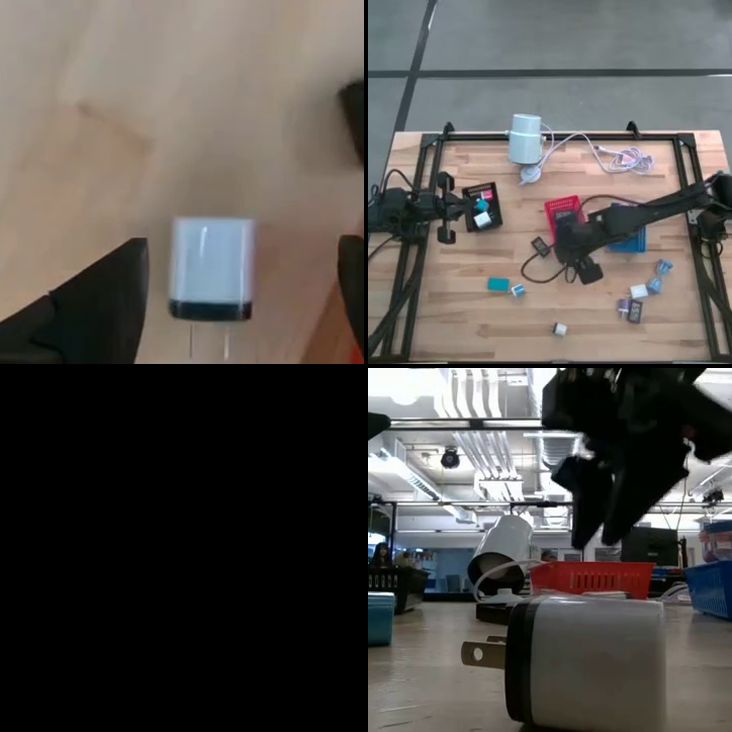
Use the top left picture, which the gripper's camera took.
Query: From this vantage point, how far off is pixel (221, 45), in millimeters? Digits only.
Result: 178
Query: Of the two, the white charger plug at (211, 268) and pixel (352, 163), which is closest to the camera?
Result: white charger plug at (211, 268)
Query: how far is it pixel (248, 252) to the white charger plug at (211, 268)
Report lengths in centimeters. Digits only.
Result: 1.4
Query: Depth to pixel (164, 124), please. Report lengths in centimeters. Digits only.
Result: 17.8
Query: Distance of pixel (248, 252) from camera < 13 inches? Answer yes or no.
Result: yes
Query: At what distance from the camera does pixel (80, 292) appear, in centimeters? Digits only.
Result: 7.6
